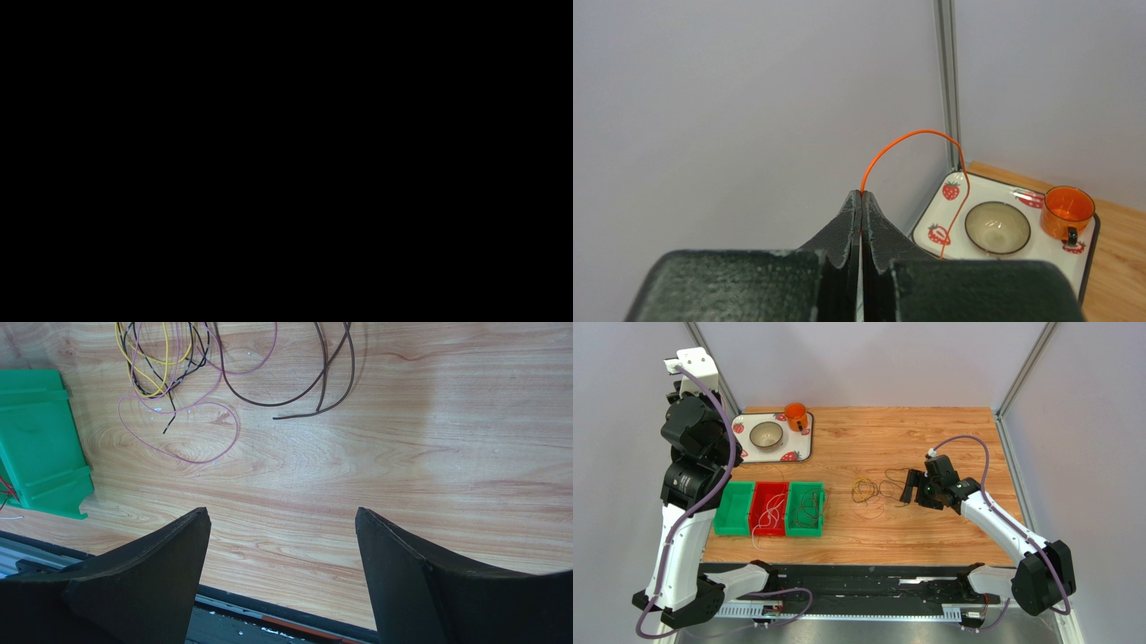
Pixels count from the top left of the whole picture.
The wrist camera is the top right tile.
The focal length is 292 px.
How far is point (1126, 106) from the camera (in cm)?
51.3
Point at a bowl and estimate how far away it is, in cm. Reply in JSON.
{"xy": [997, 227], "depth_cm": 65.4}
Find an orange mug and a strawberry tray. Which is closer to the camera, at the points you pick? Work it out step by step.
Orange mug: at (1068, 209), depth ~ 62.0 cm
Strawberry tray: at (936, 234), depth ~ 71.2 cm
Compare the depths: 62.0 < 71.2
Closer: orange mug
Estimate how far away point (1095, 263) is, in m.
0.579
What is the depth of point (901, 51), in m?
0.536
